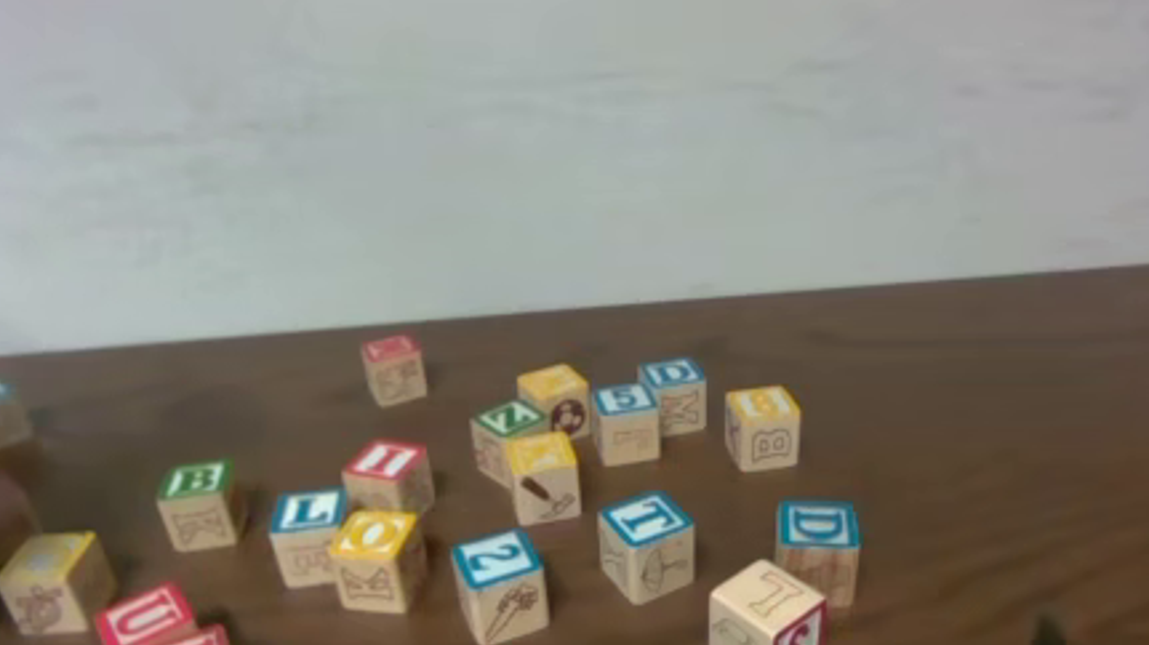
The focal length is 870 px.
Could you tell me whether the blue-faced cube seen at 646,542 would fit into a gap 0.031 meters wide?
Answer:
nope
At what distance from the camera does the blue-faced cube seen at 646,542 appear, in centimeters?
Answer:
about 34 centimeters
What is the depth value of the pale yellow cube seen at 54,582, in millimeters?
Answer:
about 343 millimeters
